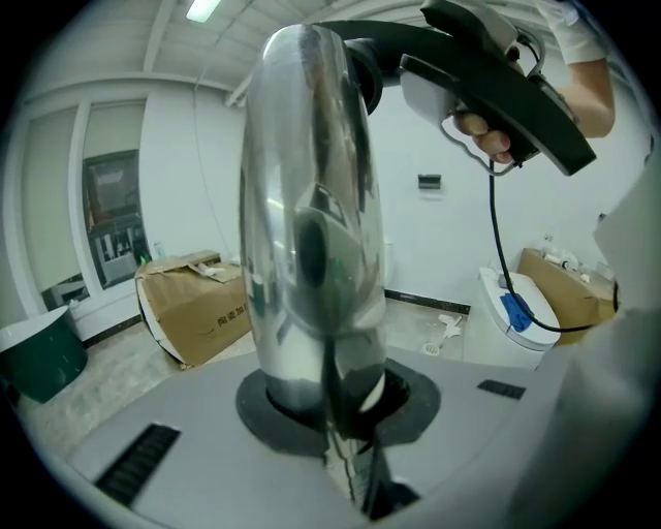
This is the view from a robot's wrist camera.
Please tell me the depth of the surface at (240, 127) as seen from the camera. No need to be exact. Spell it out.
sixty-one inches
The surface at (229, 251) or the surface at (460, 192): which one is farther away from the camera?
the surface at (229, 251)
Nearer to camera: the surface at (201, 284), or the surface at (432, 200)?
the surface at (201, 284)
Let me know the depth of the surface at (205, 228). No need to be exact. Spell it out.
sixty inches
